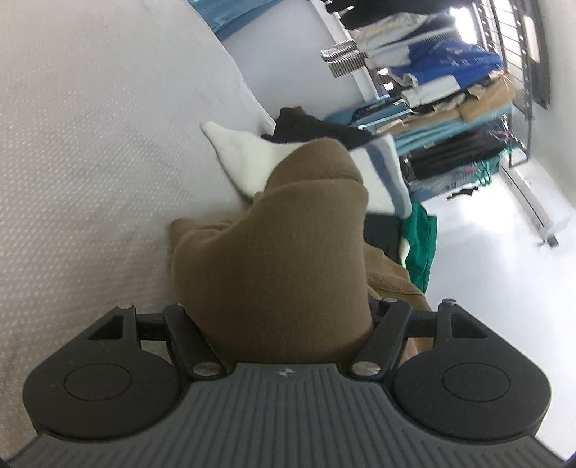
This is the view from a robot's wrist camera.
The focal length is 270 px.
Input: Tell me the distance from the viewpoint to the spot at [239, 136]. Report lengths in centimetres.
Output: Around 38.3 cm.
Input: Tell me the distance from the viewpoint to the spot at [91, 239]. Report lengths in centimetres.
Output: Around 16.4 cm.
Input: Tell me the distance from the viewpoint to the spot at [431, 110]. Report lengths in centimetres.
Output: Around 114.0 cm.
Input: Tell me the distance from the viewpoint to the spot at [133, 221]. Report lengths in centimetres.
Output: Around 20.9 cm.
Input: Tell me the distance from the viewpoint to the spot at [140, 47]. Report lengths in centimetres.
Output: Around 27.7 cm.
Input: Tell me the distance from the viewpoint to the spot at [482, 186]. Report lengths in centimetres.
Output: Around 153.2 cm.
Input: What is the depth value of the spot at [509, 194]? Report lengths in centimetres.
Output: Around 171.0 cm.
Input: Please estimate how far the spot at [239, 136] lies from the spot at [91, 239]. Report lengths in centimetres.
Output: Around 27.2 cm.
